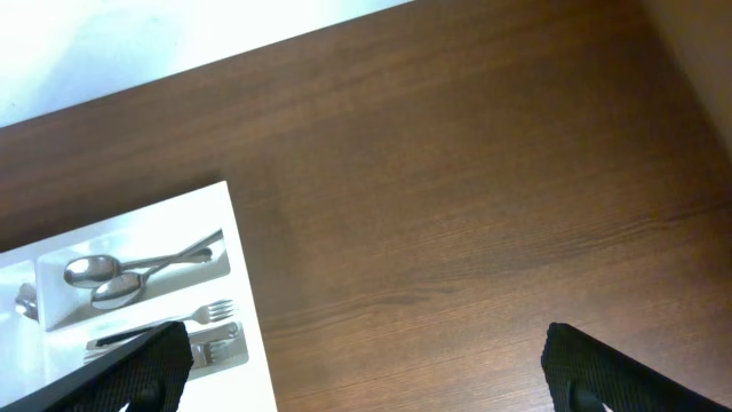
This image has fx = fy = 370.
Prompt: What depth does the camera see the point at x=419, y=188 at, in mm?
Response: 488 mm

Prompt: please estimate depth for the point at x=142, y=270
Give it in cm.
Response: 48.9 cm

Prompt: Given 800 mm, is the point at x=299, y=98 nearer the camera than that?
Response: yes

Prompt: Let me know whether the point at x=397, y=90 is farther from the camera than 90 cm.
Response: no

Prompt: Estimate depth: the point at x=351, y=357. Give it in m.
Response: 0.444 m

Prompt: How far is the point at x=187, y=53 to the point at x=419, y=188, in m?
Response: 0.391 m

